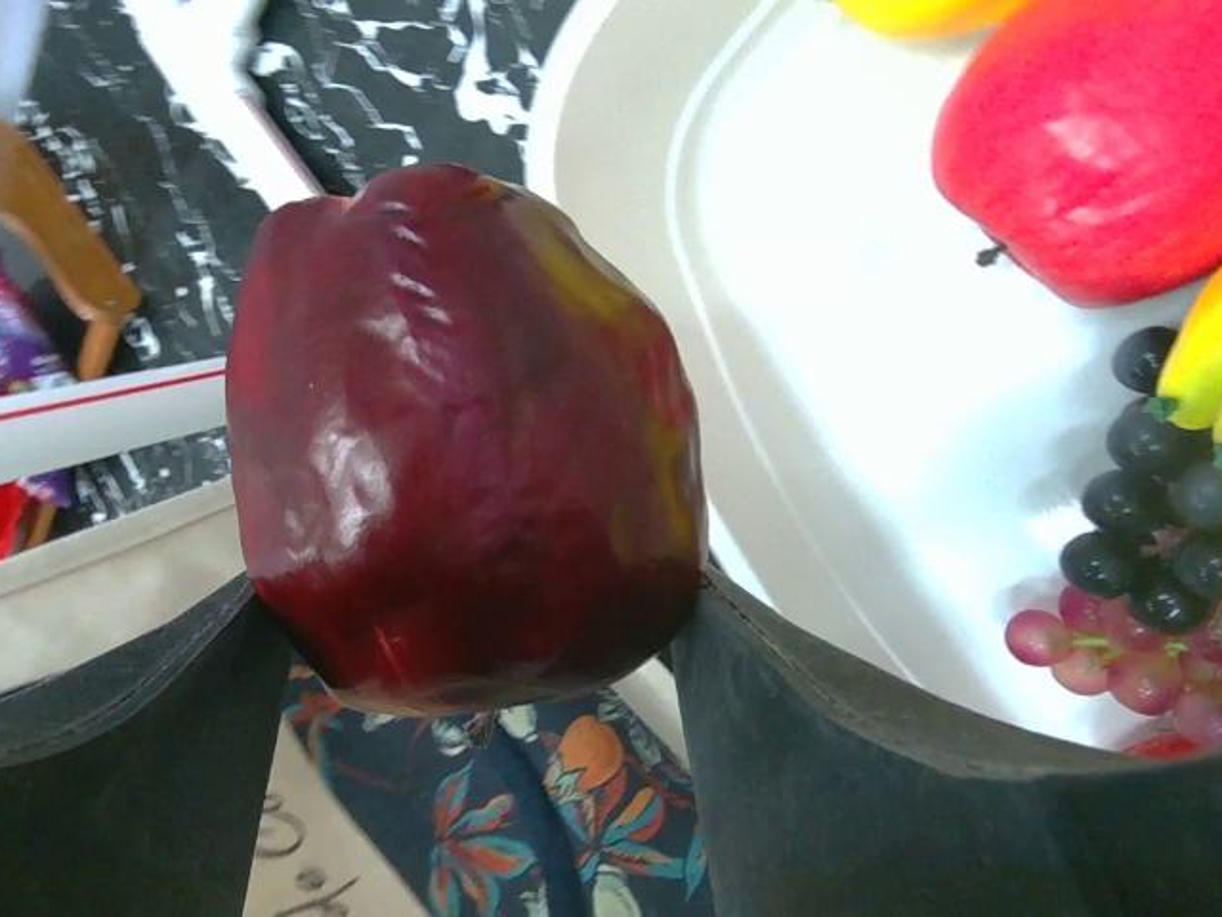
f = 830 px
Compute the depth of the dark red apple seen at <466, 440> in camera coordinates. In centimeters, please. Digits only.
9.9

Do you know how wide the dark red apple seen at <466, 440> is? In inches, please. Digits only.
2.6

